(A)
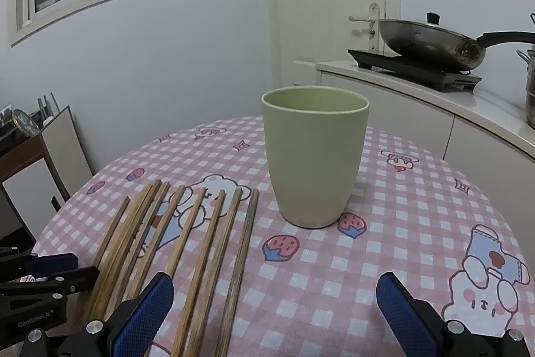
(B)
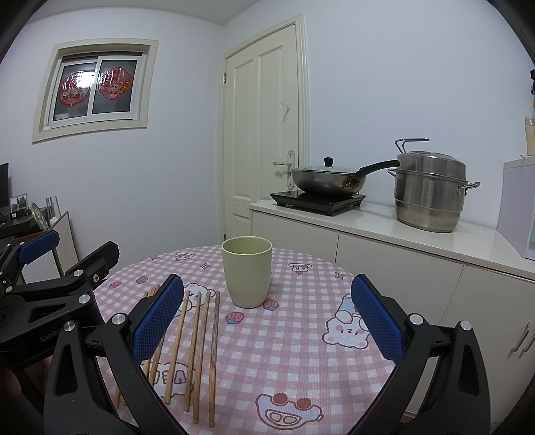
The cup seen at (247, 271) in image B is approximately 7.1 cm in width.
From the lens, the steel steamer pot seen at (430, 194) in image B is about 46.5 cm away.
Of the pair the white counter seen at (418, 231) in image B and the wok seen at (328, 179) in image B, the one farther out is the wok.
